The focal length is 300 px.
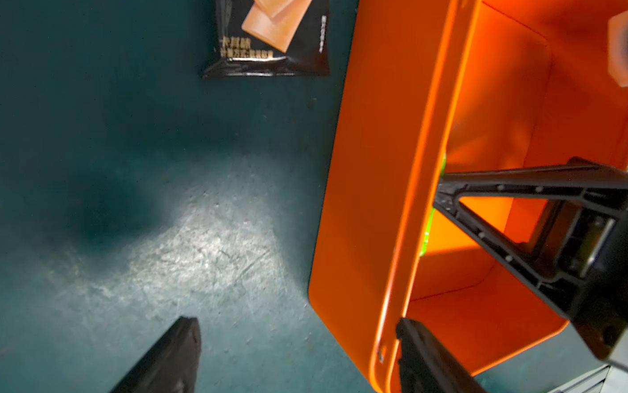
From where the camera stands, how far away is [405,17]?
11.3cm

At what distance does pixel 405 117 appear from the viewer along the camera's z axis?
11.3cm

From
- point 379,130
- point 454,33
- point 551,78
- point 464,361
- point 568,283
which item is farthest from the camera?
point 551,78

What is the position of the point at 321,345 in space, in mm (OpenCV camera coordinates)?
(4, 82, 185)

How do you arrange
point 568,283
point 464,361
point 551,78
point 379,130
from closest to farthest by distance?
point 379,130 → point 568,283 → point 464,361 → point 551,78

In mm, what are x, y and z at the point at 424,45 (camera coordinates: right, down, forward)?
(40, -51, 106)

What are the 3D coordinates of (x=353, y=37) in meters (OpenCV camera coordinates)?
(0.018, -0.070, 0.136)

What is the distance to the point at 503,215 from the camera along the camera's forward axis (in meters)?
0.244

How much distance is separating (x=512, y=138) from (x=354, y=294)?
0.173m

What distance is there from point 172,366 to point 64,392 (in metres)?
0.083

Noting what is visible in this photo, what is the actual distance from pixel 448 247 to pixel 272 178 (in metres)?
0.146

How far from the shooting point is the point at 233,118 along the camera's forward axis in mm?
119

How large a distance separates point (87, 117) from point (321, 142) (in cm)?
9.3

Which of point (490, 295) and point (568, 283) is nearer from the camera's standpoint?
point (568, 283)

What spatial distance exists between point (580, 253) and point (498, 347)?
0.268 ft

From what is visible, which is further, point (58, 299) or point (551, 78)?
point (551, 78)

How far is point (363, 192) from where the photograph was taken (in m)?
0.131

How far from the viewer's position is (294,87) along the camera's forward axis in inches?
5.04

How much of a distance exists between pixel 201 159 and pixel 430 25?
0.321 feet

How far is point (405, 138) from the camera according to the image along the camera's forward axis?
11.3 centimetres

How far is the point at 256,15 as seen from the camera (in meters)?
0.099

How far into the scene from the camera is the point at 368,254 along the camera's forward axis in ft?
0.419
